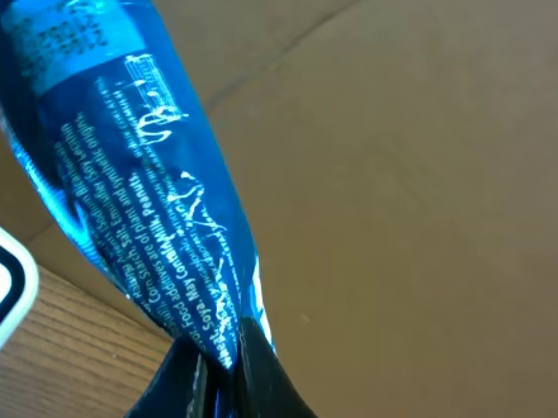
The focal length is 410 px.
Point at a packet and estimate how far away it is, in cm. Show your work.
Position in the image: (76, 67)
Opposite edges: (44, 202), (206, 121)
Size in pixels = sqrt((206 - 44)**2 + (202 - 121)**2) = 181 px
Real size ~ 3.9 cm
Distance = focal length * real size / size in pixels = 410 * 3.9 / 181 = 8.8 cm
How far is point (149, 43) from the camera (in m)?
0.09
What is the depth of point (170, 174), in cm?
8.3
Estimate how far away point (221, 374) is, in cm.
7.6
